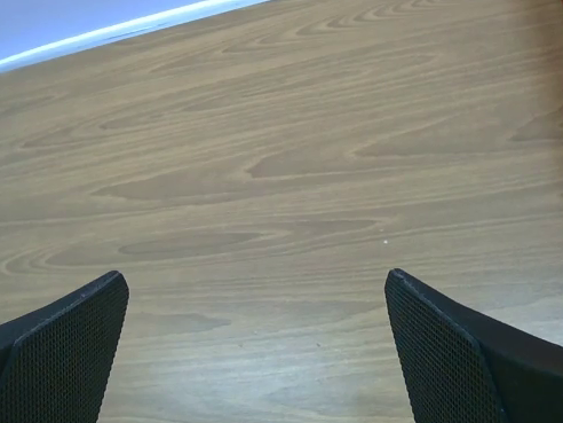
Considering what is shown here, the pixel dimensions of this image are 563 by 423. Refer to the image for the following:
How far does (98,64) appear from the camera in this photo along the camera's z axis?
59.8 centimetres

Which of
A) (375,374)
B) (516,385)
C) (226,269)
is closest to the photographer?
(516,385)

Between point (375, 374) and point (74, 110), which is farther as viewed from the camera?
point (74, 110)

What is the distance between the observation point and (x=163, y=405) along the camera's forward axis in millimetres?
382

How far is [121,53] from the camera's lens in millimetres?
594

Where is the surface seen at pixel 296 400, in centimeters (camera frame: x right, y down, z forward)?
(1.2, 15.0, 35.3)

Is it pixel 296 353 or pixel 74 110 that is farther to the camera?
pixel 74 110

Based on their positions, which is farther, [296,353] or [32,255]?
[32,255]

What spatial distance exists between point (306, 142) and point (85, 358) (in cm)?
35.9

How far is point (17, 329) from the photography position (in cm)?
9.4

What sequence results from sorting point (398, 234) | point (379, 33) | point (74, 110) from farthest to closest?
point (74, 110), point (379, 33), point (398, 234)

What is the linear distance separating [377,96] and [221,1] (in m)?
0.263

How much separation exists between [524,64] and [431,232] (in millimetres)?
183

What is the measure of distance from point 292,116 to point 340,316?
8.36 inches

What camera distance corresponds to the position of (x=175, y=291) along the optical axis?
42.4 cm

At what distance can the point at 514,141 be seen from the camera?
38.8 centimetres

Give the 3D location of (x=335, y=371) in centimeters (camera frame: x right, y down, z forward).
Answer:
(4.3, 12.7, 35.3)

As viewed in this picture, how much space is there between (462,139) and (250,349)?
26.2cm

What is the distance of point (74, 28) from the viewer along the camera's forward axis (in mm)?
630

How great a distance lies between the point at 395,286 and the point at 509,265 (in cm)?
25.3

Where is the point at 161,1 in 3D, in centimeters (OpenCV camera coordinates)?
(-15.7, -27.4, 58.9)

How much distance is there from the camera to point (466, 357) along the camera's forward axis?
0.289 ft

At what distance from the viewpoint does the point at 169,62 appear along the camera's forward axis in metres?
0.558
